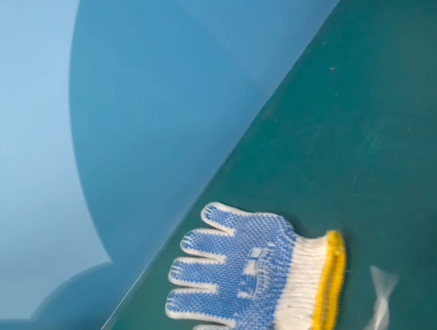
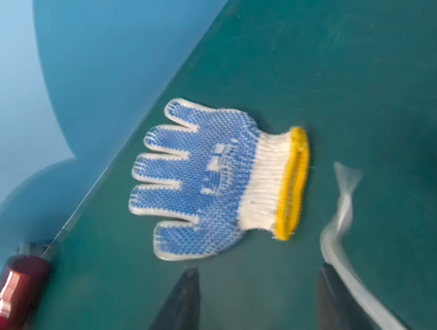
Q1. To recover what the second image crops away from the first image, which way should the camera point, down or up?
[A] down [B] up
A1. B

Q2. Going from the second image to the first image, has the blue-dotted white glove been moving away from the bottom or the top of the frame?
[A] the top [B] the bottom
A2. A

